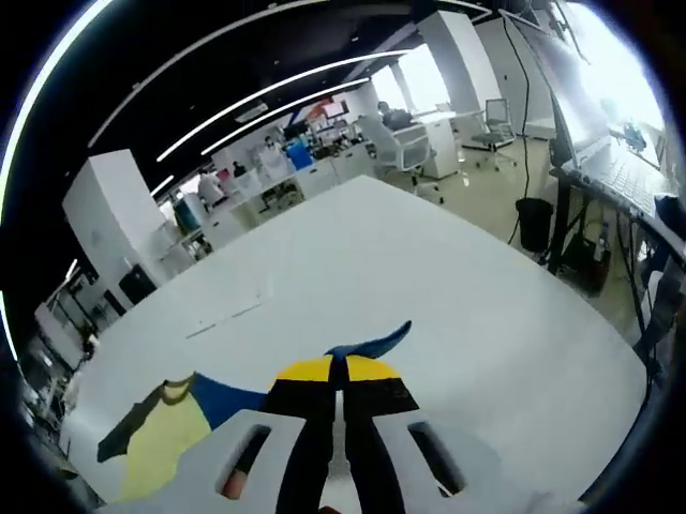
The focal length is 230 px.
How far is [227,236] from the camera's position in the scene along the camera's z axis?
87.63 inches

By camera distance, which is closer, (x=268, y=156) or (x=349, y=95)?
(x=268, y=156)

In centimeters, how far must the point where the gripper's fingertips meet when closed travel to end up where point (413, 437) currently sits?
7.8

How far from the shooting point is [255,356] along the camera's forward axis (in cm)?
35.0

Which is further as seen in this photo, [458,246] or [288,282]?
[288,282]

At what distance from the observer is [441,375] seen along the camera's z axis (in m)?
0.210

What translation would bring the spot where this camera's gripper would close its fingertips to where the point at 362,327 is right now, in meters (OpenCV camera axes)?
(0.024, 0.044, 0.191)

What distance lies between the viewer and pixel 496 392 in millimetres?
160

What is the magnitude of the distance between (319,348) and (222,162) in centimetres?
697.6

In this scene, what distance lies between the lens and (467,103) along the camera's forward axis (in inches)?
101.77

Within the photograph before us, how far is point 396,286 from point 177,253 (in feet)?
11.091

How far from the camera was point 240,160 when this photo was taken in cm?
577.0

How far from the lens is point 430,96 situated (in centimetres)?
337.6

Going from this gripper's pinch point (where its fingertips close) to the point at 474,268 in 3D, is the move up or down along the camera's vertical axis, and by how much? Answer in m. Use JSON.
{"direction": "up", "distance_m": 0.040}

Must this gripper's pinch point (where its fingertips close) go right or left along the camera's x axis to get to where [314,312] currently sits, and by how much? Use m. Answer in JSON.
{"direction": "left", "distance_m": 0.053}

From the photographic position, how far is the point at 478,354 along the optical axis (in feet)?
0.676

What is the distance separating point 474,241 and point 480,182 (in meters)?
2.345

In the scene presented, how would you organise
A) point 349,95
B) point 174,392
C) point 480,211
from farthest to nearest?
point 349,95 > point 480,211 > point 174,392

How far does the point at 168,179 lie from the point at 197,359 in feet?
21.673

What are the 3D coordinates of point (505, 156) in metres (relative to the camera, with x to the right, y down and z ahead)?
(2.420, -1.477, 2.389)

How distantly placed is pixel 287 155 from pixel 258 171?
0.352 meters

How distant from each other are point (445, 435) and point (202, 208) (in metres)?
2.659

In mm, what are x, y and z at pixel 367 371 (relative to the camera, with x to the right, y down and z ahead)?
(13, 49, 91)

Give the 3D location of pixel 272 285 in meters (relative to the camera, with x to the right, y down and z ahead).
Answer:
(-0.155, 0.063, 0.518)

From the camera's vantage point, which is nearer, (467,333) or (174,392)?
(467,333)

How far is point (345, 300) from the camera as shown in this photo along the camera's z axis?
0.380 metres

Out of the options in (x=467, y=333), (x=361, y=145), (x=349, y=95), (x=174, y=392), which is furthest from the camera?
(x=349, y=95)
